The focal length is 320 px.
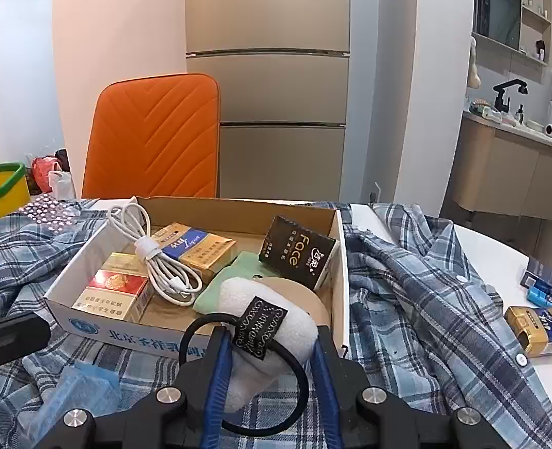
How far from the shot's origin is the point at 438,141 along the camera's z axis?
1075mm

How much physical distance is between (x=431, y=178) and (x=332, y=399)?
125.7cm

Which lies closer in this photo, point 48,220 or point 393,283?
point 393,283

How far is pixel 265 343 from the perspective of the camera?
102 mm

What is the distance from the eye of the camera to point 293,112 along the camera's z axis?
97.5 cm

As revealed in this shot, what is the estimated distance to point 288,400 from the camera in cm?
18.4

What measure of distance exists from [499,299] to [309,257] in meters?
0.19

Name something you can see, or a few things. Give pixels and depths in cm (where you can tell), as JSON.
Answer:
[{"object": "cardboard box", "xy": [126, 332], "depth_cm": 20.0}, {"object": "white plush hair tie", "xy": [272, 332]}]

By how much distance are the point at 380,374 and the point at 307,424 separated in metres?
0.07

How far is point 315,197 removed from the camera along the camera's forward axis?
3.681 feet

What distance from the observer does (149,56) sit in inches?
51.12

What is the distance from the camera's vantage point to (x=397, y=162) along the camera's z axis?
1.17m

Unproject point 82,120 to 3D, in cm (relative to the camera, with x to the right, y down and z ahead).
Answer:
(-104.6, -59.4, 143.8)

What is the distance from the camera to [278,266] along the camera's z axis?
0.28 metres

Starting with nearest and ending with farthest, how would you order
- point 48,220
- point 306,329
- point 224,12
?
point 306,329 → point 48,220 → point 224,12

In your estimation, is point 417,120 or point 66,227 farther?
point 417,120

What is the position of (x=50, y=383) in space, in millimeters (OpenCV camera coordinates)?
(-158, 107, 159)

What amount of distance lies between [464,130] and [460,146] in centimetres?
7.7
